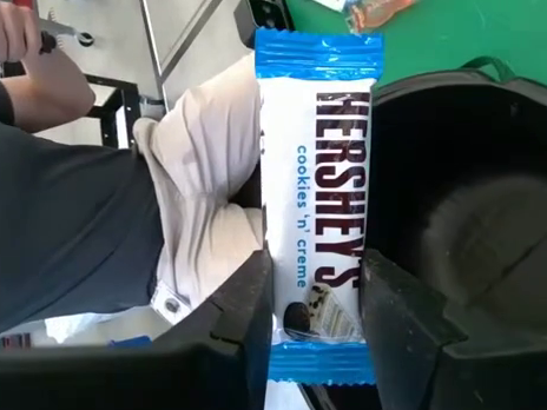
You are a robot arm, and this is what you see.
The straight-line distance between the point at <462, 218> and the black bowl @ <508, 217> is 2.8 centimeters.
The straight-line distance between the point at <315, 349> and the point at <126, 93> is 256.2 centimeters.
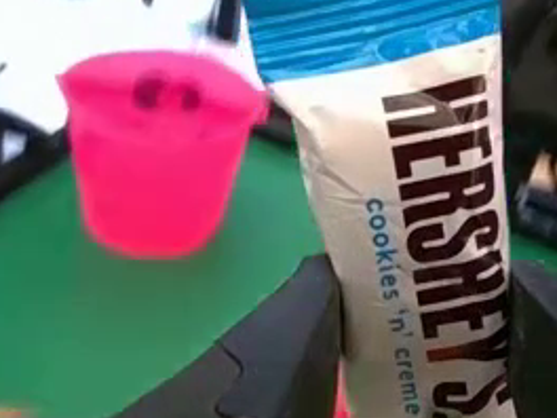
The straight-line distance between the white-and-blue packet @ <420, 262> and the point at <136, 343> is 39.3 centimeters.
The straight-line distance between the point at <311, 131> and the point at <363, 412> is 4.6 centimeters.
